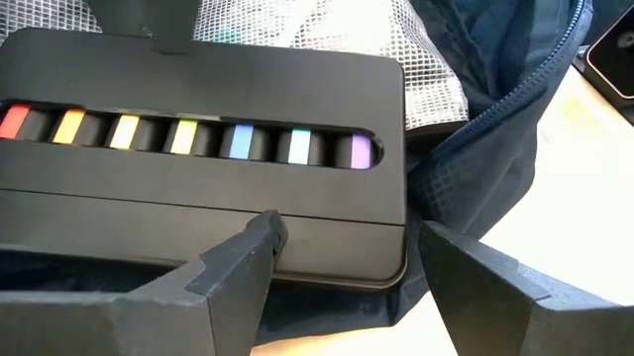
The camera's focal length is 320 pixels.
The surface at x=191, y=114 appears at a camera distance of 12 cm.
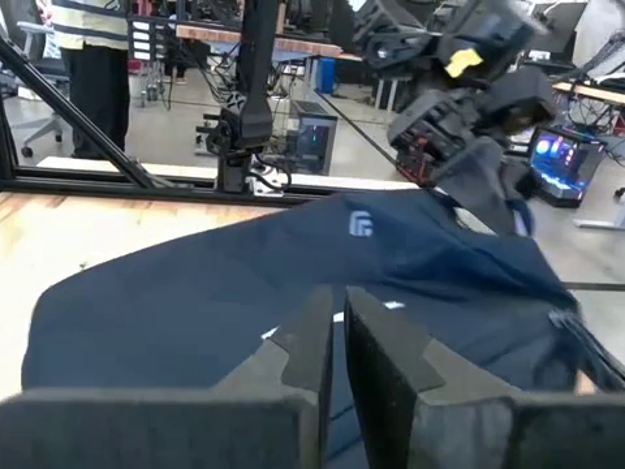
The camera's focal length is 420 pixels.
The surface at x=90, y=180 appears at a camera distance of 70 cm.
